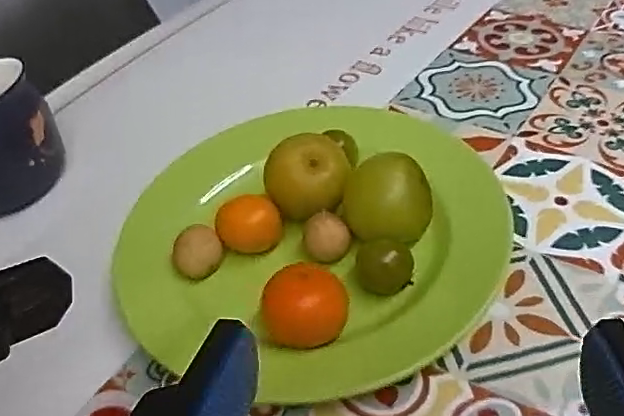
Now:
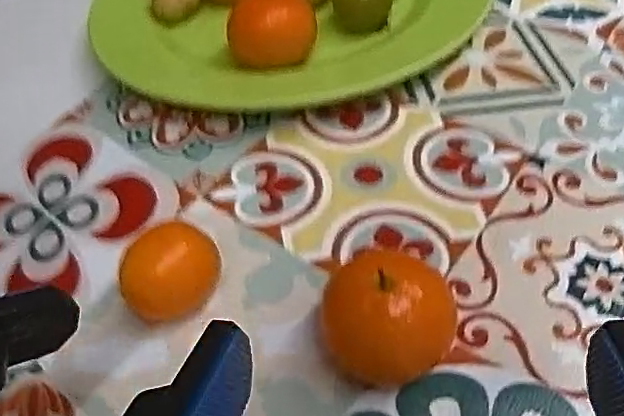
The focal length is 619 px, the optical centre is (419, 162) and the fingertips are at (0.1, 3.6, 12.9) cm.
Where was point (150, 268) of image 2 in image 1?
out of view
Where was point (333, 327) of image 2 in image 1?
out of view
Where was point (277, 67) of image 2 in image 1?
[312, 346]
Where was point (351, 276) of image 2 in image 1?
out of view
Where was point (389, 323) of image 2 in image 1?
out of view
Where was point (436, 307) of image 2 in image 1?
out of view
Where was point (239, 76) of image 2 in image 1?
[275, 354]
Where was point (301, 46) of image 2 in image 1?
[334, 326]
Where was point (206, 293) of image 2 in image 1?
out of view
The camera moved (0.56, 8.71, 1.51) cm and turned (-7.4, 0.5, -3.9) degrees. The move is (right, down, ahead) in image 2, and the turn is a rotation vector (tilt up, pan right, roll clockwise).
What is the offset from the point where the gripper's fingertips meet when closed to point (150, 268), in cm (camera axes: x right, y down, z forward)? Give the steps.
Match in image 1: out of view, so can't triangulate
Depth by eye ≈ 17.8 cm
Right of the camera ≈ -8.4 cm
Down from the camera ≈ 3.3 cm
Offset = (right, down, depth) − fingertips = (-8.4, 3.3, 17.8) − (0.1, 3.6, 12.9) = (-8.5, -0.3, 4.9) cm
Is that point where the fingertips would close? no
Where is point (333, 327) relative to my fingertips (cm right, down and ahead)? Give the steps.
Match in image 1: out of view, so can't triangulate
Depth by eye ≈ 16.9 cm
Right of the camera = (x − centre x) × depth / focal length = (333 − 419) × 16.9 / 619 = -2.3 cm
Down from the camera = (y − centre y) × depth / focal length = (327 − 162) × 16.9 / 619 = 4.5 cm
Offset = (right, down, depth) − fingertips = (-2.3, 4.5, 16.9) − (0.1, 3.6, 12.9) = (-2.4, 0.9, 4.0) cm
Is that point where the fingertips would close? no
